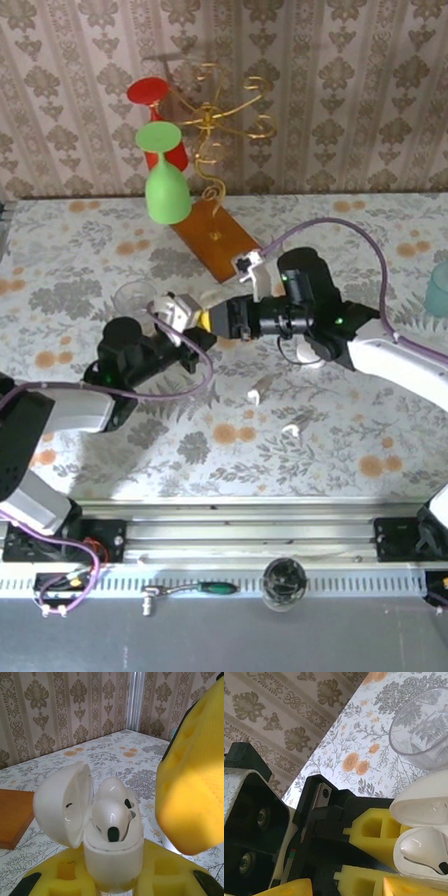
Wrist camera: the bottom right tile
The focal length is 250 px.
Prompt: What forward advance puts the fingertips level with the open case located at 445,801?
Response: Approximately 0.9cm.

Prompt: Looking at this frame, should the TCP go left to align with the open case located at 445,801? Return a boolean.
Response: false

